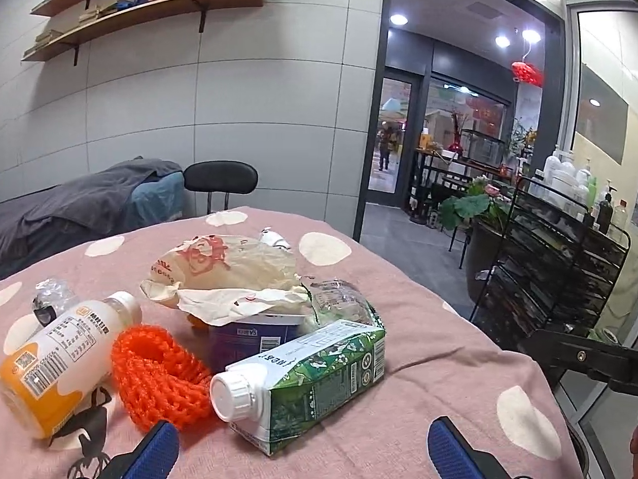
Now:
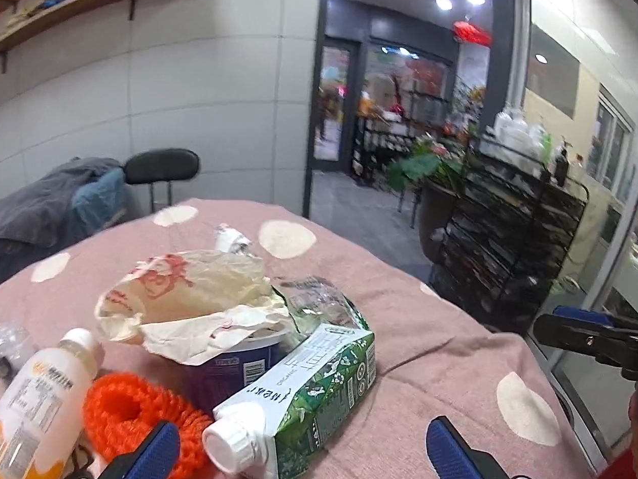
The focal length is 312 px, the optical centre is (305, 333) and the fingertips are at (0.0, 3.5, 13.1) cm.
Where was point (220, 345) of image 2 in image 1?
[241, 312]
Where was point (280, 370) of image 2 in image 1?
[292, 345]
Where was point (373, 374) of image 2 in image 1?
[380, 369]
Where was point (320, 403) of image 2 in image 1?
[321, 375]
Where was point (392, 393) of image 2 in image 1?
[395, 389]
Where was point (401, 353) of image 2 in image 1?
[411, 355]
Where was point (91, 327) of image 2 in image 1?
[134, 292]
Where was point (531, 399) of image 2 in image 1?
[533, 415]
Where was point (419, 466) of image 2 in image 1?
[406, 453]
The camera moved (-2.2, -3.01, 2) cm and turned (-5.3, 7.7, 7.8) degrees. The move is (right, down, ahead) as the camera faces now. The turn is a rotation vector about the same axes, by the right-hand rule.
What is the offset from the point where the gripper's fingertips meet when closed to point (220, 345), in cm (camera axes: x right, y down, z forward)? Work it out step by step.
Match in image 1: (241, 312)
Lens distortion: small
Corrected for the turn = (241, 312) rotated by (5.3, -7.7, -7.8) degrees = (191, 294)
Disparity in y = 294 - 345 = -51 px
Pixels from centre = 294 - 333 = -39 px
Depth = (focal length × move down - pixels from centre × move ahead) / disparity = (312 × (-3.01) - (-39) × 2) / (-51) = (-939.12 - (-78)) / (-51) = -861.12 / (-51) = 16.9 cm
Right of the camera = (x - centre x) × depth / focal length = (220 - 305) × 16.9 / 312 = -4.6 cm
Down from the camera = (y - centre y) × depth / focal length = (345 - 333) × 16.9 / 312 = 0.6 cm
Offset = (right, down, depth) - fingertips = (-4.6, 0.6, 16.9) - (0.0, 3.5, 13.1) = (-4.6, -2.9, 3.8) cm
Between the fingers? no
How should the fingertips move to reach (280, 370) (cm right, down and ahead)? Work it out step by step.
Match in image 1: (292, 345)
Lens distortion: small
Corrected for the turn = (292, 345) rotated by (5.3, -7.7, -7.8) degrees = (249, 321)
Disparity in y = 321 - 370 = -49 px
Pixels from centre = 321 - 333 = -12 px
Depth = (focal length × move down - pixels from centre × move ahead) / disparity = (312 × (-3.01) - (-12) × 2) / (-49) = (-939.12 - (-24)) / (-49) = -915.12 / (-49) = 18.7 cm
Right of the camera = (x - centre x) × depth / focal length = (280 - 305) × 18.7 / 312 = -1.5 cm
Down from the camera = (y - centre y) × depth / focal length = (370 - 333) × 18.7 / 312 = 2.2 cm
Offset = (right, down, depth) - fingertips = (-1.5, 2.2, 18.7) - (0.0, 3.5, 13.1) = (-1.5, -1.3, 5.6) cm
Between the fingers? no
